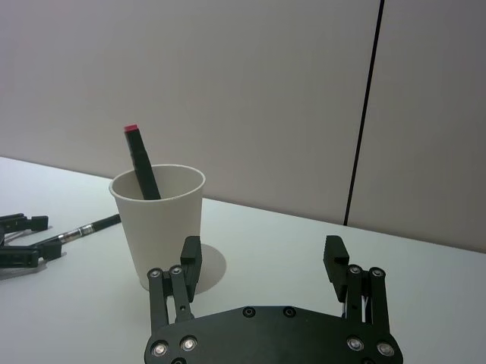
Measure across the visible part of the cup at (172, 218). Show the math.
Actual size ~ 7.1 cm
Endpoints: (125, 234), (200, 210)
Size in pixels = sqrt((200 - 125)**2 + (234 - 210)**2) = 79 px
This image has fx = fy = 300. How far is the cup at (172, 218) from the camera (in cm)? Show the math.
Depth = focal length * actual size / size in pixels = 300 * 7.1 / 79 = 27.0 cm
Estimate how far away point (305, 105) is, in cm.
39.0
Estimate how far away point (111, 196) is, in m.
0.503
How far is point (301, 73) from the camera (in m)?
0.377
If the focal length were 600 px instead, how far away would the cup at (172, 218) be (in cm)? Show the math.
Depth = focal length * actual size / size in pixels = 600 * 7.1 / 79 = 53.9 cm
